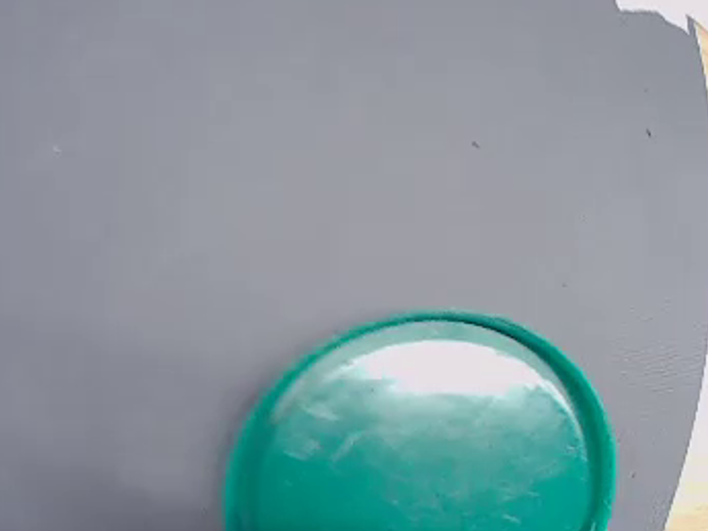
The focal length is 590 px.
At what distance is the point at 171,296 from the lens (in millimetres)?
120

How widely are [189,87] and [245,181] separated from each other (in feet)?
0.095

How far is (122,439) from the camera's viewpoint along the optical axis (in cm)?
11.6

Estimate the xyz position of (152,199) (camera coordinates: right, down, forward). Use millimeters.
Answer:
(-45, -15, 122)

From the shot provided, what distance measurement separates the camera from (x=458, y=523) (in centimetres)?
11.2

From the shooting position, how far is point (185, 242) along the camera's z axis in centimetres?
12.1

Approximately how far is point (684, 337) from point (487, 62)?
0.083 metres

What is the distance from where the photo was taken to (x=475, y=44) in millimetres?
128

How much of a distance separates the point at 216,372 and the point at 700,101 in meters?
0.150

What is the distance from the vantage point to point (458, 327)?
0.116 m

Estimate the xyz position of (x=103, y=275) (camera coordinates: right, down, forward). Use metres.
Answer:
(-0.056, 0.001, 0.120)

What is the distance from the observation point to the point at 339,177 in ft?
0.405

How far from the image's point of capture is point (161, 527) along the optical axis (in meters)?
0.113

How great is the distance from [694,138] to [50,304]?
17.2cm

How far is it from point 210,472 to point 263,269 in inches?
1.78

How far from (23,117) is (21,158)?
0.50 inches

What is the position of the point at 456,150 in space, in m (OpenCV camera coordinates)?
(0.022, -0.026, 0.125)

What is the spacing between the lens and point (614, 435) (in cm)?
11.8
